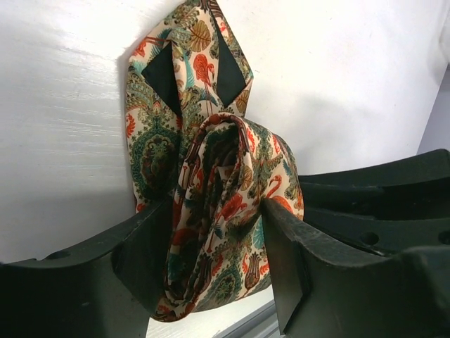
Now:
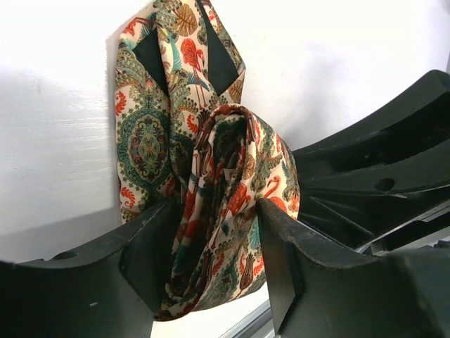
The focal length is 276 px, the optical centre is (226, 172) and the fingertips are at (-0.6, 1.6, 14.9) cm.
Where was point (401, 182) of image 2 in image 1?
[384, 241]
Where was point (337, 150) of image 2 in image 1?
[332, 191]
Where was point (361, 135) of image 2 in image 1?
[358, 184]
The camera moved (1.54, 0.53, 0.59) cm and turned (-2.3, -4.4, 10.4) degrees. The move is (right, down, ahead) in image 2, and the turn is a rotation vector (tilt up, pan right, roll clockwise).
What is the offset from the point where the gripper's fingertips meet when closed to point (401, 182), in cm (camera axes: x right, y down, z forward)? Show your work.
In image 1: (384, 241)
Lens distortion: small
With the camera's turn undone = (384, 241) rotated by (2.3, 4.4, -10.4) degrees = (422, 200)
Shift in x = 422 − 401 = 21 px
Pixels from centre = 422 − 226 = 196 px
Depth = (focal length × move right − pixels from centre × move ahead) ÷ shift = (276 × 1.54 − 196 × 0.59) ÷ 21 = (425.04 − 115.64) ÷ 21 = 309.4 ÷ 21 = 14.7 cm
Right of the camera = (x − centre x) × depth ÷ focal length = (401 − 226) × 14.7 ÷ 276 = 9.3 cm
Down from the camera = (y − centre y) × depth ÷ focal length = (182 − 172) × 14.7 ÷ 276 = 0.5 cm
From the fingertips = (right, down, depth) − fingertips = (9.3, 0.5, 14.7) − (-0.6, 1.6, 14.9) = (9.9, -1.1, -0.2) cm
Between the fingers? no
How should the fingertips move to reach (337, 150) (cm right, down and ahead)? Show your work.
In image 1: (332, 191)
Lens distortion: small
With the camera's turn undone = (332, 191) rotated by (2.3, 4.4, -10.4) degrees = (358, 158)
Shift in x = 358 − 337 = 21 px
Pixels from centre = 358 − 226 = 132 px
Depth = (focal length × move right − pixels from centre × move ahead) ÷ shift = (276 × 1.54 − 132 × 0.59) ÷ 21 = (425.04 − 77.88) ÷ 21 = 347.16 ÷ 21 = 16.5 cm
Right of the camera = (x − centre x) × depth ÷ focal length = (337 − 226) × 16.5 ÷ 276 = 6.6 cm
Down from the camera = (y − centre y) × depth ÷ focal length = (150 − 172) × 16.5 ÷ 276 = -1.3 cm
From the fingertips = (right, down, depth) − fingertips = (6.6, -1.3, 16.5) − (-0.6, 1.6, 14.9) = (7.2, -2.9, 1.6) cm
Between the fingers? no
